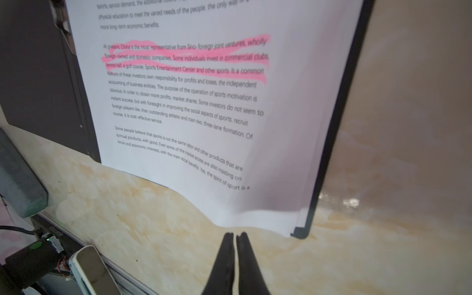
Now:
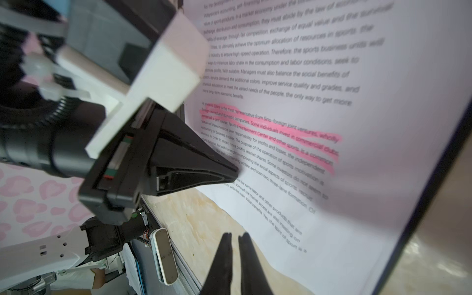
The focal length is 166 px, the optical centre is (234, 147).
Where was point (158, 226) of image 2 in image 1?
[80, 246]
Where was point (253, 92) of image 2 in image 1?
[170, 15]
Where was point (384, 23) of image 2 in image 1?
out of view
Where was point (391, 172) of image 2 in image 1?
[317, 63]
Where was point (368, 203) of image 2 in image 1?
[303, 105]
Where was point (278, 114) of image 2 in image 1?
[201, 34]
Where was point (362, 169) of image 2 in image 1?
[292, 69]
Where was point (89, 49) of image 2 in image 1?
out of view
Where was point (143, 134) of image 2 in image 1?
moved
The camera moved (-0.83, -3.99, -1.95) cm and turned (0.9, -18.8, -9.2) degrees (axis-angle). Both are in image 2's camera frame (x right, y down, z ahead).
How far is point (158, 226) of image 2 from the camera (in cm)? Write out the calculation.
Match in image 1: (80, 246)
Lens distortion: small, but non-square pixels can throw off triangulation
Estimated depth: about 41.1 cm
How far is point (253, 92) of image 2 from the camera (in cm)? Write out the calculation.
Match in image 1: (170, 15)
Lens distortion: small, but non-square pixels can throw off triangulation
Estimated depth: about 13.4 cm
